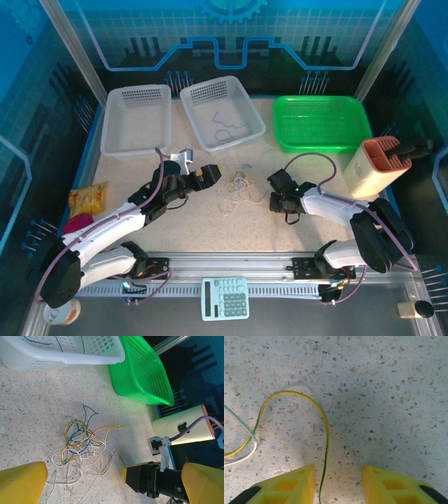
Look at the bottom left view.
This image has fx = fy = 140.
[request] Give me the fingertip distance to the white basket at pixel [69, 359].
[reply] About 16.2 centimetres
